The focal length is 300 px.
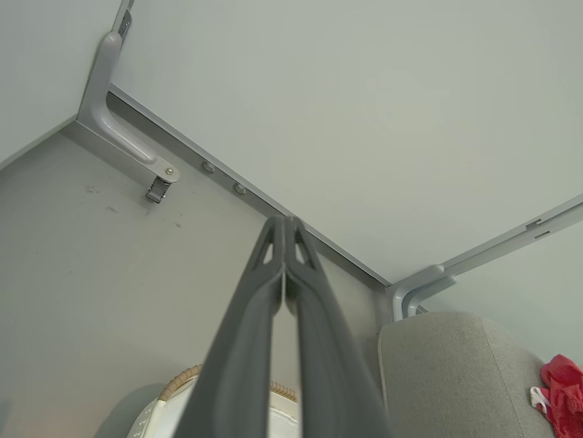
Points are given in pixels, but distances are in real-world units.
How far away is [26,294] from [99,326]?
11.2cm

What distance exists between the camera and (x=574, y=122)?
1.853 feet

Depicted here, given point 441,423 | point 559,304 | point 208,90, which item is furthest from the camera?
point 559,304

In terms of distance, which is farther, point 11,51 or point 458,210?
point 458,210

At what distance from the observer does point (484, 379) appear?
1.661 feet

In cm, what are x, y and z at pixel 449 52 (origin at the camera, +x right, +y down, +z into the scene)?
(27.4, -28.7, 50.6)

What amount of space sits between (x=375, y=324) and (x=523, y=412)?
0.451 m

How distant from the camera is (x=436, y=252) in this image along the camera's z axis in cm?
83.6

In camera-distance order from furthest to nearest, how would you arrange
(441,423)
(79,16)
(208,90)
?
(208,90)
(441,423)
(79,16)

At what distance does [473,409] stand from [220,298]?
0.479 metres

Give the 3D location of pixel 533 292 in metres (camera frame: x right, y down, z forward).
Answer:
(0.727, 0.220, 0.905)

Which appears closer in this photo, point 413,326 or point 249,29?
point 249,29

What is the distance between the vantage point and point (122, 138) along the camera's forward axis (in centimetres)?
53.0

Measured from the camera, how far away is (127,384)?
42.5 cm

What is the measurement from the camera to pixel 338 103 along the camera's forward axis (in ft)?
1.917

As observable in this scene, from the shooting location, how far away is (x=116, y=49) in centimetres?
42.7

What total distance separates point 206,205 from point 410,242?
1.799ft

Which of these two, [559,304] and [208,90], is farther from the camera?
[559,304]

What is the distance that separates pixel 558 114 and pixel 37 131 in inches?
35.65

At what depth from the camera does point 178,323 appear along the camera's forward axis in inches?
20.57

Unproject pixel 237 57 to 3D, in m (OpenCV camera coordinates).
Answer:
(-0.101, -0.305, 0.540)

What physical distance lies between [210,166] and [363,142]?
0.392 metres

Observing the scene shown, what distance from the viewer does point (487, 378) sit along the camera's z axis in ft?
1.661
